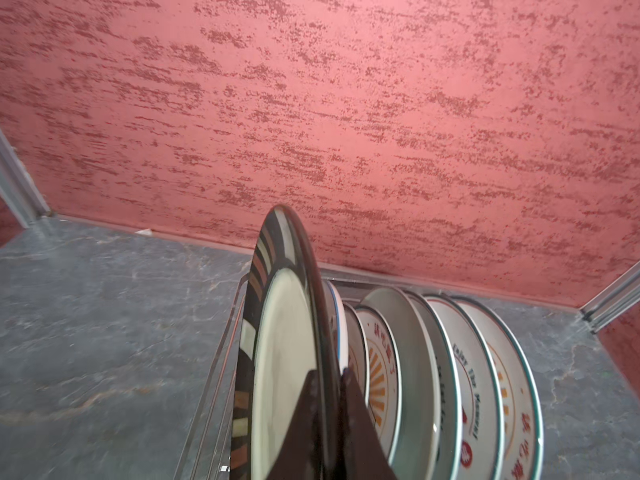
[request] Tell me the distance from the viewpoint to the spot at <568, 359>. I need it in inches.
[reply] 18.5
[request] Is it the spot at <190, 178> or the spot at <223, 243> that's farther from the camera?
[reply] spot at <223, 243>
[request] Please tell me the depth of the spot at <73, 304> as seen from the camera. I need it in inches.
[reply] 17.0
[request] Tell me how far it is between the spot at <190, 178> and the spot at <568, 359>. I need it in inches.
[reply] 29.0
[request] distance the spot at <555, 154> and the spot at <333, 51>
I need it in inches.
[reply] 13.6
[request] From where the camera is, is the spot at <333, 51> the more distant one compared to the spot at <81, 283>? Reply YES or NO.
[reply] NO
[request] Is the spot at <555, 154> less than 7 inches out from the lens? Reply YES or NO.
[reply] NO
[request] Calculate the distance from the spot at <223, 243> to the spot at <73, 304>. I need it in inches.
[reply] 9.9
